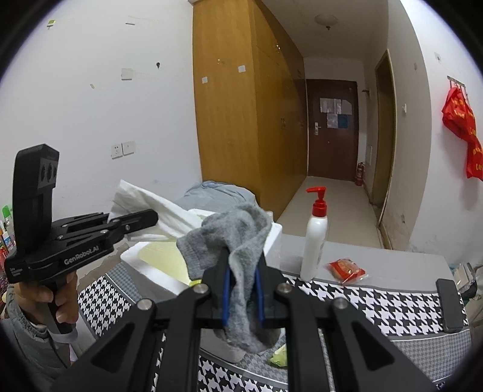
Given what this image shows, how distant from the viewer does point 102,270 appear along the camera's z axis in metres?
0.911

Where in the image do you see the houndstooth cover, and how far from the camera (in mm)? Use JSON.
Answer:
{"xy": [377, 304], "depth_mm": 254}

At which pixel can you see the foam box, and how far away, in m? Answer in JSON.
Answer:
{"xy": [151, 267], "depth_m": 0.196}

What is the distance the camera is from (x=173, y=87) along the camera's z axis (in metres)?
1.187

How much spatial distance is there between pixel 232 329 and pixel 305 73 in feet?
13.264

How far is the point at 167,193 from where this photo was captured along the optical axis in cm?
138.8

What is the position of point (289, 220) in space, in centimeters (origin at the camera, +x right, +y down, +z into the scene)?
(54.4, 17.6, 209.9)

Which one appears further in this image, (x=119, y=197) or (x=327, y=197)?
(x=327, y=197)

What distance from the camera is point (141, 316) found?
0.058 m

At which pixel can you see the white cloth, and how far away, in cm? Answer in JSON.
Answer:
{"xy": [151, 202], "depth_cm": 17.6}

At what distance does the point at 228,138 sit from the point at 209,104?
1.167ft

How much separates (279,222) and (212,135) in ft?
3.897

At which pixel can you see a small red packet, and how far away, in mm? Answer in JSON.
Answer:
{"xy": [345, 270], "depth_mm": 338}

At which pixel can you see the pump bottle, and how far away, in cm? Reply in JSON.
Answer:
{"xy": [315, 241], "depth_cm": 31.5}

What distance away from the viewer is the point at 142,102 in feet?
3.289

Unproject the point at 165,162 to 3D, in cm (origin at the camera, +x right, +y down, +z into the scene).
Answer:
(-59.0, -33.6, 132.2)

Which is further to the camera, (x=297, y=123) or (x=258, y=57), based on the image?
(x=297, y=123)

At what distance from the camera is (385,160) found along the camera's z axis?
1954mm

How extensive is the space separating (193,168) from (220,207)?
1.803 ft

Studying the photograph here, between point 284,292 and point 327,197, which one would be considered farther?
point 327,197

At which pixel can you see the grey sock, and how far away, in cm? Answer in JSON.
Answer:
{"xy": [233, 235], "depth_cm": 11.6}

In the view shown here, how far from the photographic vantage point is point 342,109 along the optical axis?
9.234 feet

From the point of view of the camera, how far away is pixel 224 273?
90 millimetres
